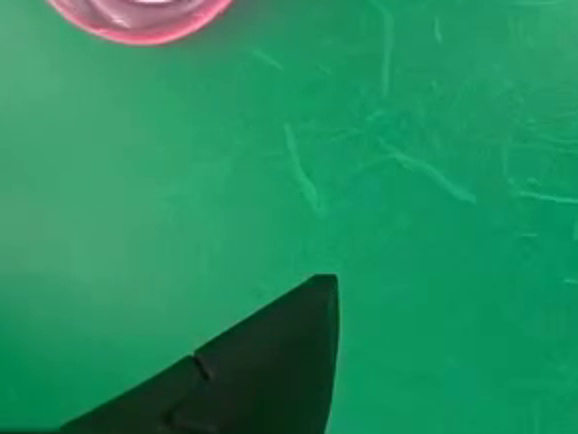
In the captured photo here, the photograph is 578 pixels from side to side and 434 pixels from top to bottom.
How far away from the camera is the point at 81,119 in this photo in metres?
0.33

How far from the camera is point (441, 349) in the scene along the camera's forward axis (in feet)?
0.79

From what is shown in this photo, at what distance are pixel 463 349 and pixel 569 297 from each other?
1.76 inches

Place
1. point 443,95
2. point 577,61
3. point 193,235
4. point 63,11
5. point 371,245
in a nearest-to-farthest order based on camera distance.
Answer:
point 577,61
point 443,95
point 371,245
point 193,235
point 63,11

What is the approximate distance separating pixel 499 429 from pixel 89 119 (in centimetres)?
23.2

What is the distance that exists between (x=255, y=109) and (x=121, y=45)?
8.0 centimetres

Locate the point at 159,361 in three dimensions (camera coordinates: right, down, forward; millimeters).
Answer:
(-57, 66, 316)

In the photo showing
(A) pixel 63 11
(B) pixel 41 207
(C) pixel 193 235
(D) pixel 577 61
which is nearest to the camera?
(D) pixel 577 61

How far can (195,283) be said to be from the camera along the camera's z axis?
11.86 inches

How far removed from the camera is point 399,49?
23.9 centimetres

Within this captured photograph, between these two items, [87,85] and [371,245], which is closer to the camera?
[371,245]

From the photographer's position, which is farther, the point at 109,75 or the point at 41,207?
the point at 41,207

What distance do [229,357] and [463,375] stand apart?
0.18 meters

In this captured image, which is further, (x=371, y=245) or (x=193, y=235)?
(x=193, y=235)

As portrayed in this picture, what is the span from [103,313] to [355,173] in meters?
0.15

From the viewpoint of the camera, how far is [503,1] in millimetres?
215

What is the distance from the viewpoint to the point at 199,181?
0.971 ft

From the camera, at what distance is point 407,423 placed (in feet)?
0.82

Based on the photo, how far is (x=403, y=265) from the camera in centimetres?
24.5

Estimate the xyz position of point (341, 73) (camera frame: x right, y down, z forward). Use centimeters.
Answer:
(2.1, -5.7, 25.3)

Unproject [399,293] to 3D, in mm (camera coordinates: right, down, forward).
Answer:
(43, 29, 247)

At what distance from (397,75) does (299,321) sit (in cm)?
17.2

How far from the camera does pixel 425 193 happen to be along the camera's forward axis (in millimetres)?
238
